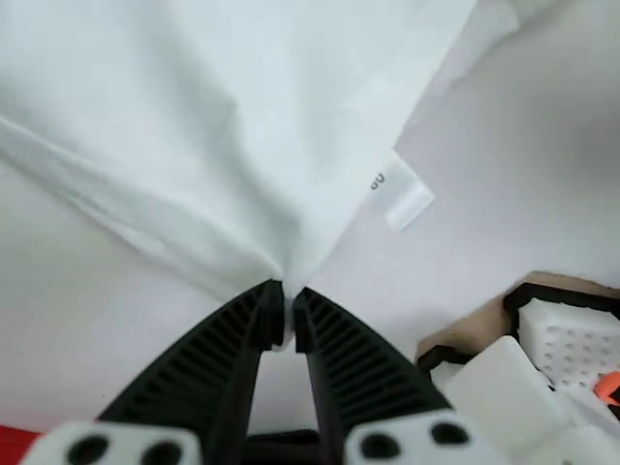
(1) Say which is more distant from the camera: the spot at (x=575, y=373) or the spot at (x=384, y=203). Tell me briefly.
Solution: The spot at (x=575, y=373) is more distant.
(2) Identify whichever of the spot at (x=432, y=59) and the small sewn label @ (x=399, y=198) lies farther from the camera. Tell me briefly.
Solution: The small sewn label @ (x=399, y=198) is the farther one.
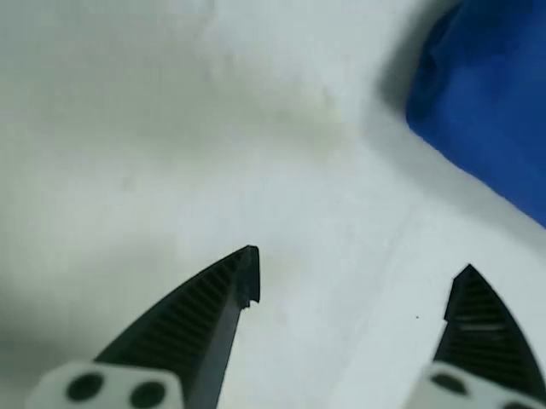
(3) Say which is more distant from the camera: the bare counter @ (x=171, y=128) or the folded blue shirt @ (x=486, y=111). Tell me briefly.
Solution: The bare counter is more distant.
